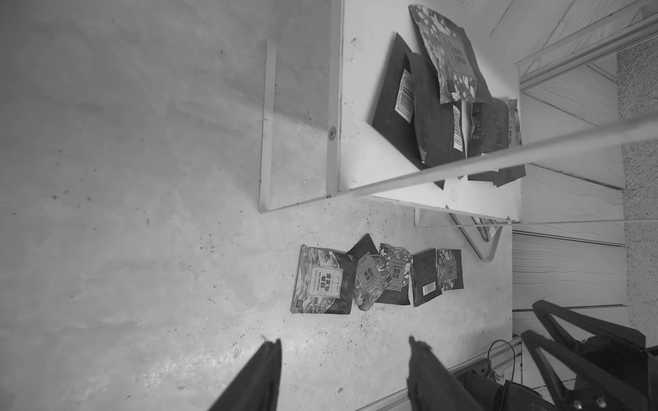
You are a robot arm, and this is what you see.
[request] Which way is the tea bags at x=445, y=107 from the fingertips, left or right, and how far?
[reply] 8.9 cm right.
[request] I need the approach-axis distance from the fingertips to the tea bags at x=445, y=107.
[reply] Still 14.4 cm.
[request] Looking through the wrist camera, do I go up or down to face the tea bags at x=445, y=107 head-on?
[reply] I'd say up.
